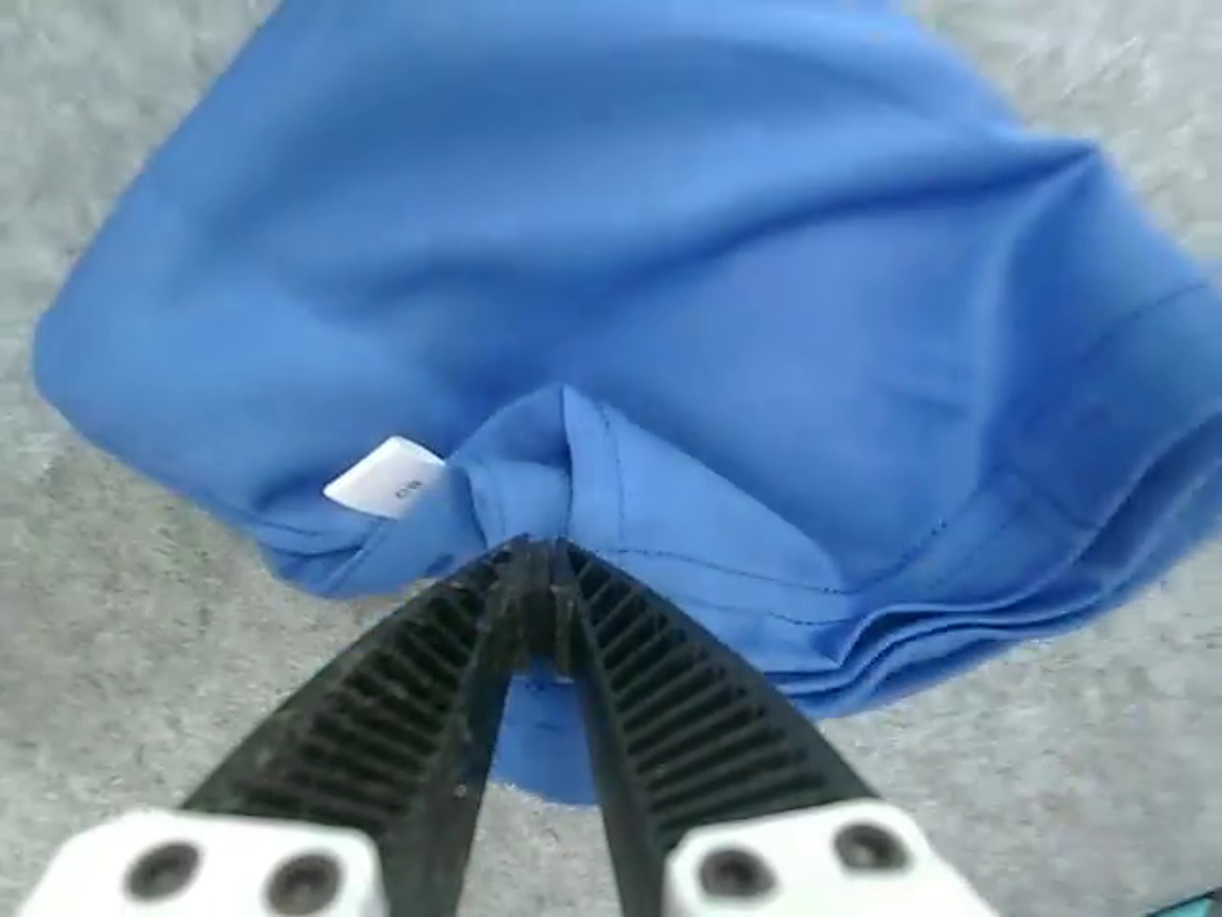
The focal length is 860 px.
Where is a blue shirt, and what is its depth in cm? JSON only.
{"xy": [631, 251], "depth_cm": 15.6}
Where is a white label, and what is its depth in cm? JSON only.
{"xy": [386, 480], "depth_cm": 16.5}
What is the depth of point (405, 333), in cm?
16.1
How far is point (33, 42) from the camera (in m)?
0.152
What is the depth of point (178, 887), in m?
0.071
